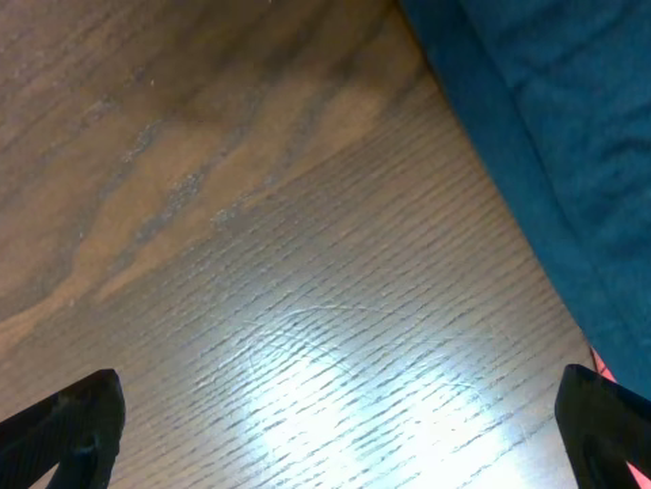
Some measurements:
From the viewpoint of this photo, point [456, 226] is 7.1 inches away.
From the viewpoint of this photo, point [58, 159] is 7.1 inches away.
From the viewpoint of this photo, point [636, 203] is 6.4 inches away.
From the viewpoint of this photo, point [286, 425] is 7.9 inches away.
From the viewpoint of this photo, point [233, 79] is 6.7 inches away.
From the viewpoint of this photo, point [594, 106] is 6.2 inches away.
